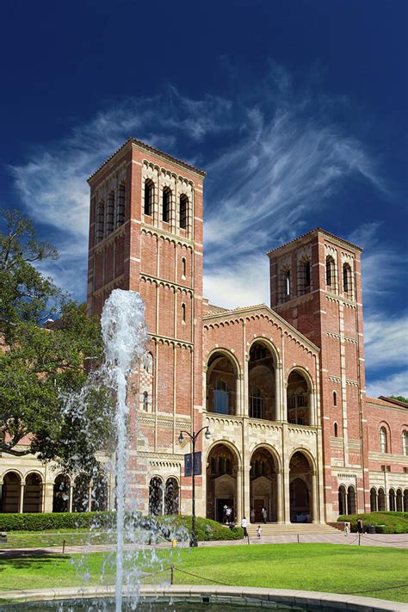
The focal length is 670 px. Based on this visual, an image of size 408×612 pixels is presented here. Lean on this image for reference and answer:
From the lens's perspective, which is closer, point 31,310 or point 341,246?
point 31,310

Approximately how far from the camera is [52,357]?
994 inches

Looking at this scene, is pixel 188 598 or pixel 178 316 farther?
pixel 178 316

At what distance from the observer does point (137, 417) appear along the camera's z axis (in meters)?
40.1

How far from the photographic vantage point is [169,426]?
42.0 meters

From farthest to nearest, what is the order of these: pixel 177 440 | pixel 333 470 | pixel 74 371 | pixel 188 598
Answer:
1. pixel 333 470
2. pixel 177 440
3. pixel 74 371
4. pixel 188 598

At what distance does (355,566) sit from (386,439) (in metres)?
41.2

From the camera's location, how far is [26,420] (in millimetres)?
23031

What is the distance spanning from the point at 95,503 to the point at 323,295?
85.9ft

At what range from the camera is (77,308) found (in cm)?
2788

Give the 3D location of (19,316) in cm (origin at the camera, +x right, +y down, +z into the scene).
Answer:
(-718, 40, 2611)

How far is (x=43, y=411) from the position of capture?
2292 cm

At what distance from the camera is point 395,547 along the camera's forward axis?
3416cm

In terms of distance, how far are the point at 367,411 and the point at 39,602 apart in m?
49.1

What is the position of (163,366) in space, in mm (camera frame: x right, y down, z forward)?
(-2548, 3836, 42719)

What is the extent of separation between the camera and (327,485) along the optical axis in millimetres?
51562

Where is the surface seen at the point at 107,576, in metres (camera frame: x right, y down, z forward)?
(-2.90, 8.10, 20.11)

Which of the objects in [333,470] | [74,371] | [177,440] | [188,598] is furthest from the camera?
[333,470]

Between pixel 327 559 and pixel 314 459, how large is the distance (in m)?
26.3

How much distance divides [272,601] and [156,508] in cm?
2629

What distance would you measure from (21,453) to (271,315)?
29406mm

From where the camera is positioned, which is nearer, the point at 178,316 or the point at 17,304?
the point at 17,304

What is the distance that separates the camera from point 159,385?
42.2 m
